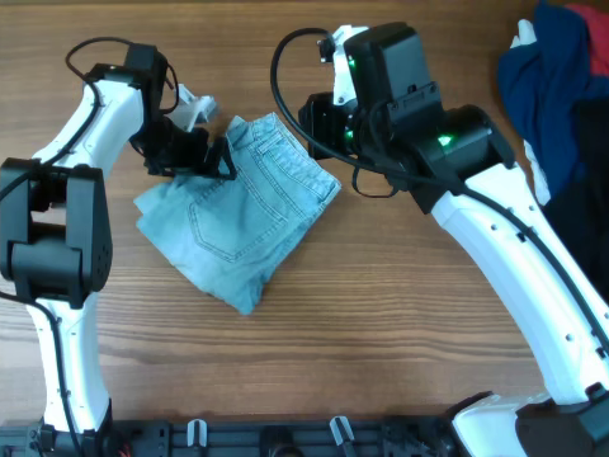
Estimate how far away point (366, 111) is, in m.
0.571
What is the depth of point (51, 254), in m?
0.544
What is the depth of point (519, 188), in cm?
44.7
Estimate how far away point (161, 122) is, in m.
0.798
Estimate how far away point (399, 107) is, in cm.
49.8
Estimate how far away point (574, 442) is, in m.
0.407
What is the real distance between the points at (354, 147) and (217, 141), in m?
0.304
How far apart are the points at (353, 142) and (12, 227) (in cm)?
33.9
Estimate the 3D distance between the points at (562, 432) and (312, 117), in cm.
36.2
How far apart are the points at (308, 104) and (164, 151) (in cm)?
28.1
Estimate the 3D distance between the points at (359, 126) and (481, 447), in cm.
37.8
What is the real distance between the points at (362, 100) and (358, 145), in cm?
6.3
